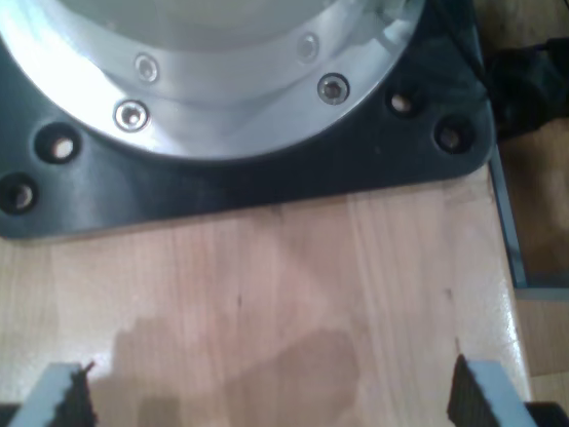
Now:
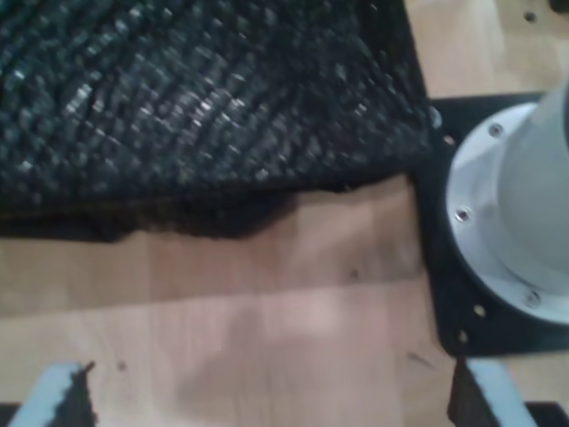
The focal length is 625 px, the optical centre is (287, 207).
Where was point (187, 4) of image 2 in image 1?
out of view
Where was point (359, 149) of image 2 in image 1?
out of view
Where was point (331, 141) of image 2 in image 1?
out of view
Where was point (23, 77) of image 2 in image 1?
out of view
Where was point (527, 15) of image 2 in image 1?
out of view
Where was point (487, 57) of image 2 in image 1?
out of view
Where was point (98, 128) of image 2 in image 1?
out of view
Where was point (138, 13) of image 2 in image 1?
out of view
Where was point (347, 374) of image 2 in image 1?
out of view
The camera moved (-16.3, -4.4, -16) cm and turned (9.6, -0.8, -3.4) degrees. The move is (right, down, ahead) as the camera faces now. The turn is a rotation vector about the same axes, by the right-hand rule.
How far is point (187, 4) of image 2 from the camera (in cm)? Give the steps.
In image 1: out of view, so can't triangulate
Estimated depth ≈ 27.1 cm
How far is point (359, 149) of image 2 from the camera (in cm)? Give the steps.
In image 1: out of view, so can't triangulate
Estimated depth ≈ 26.0 cm
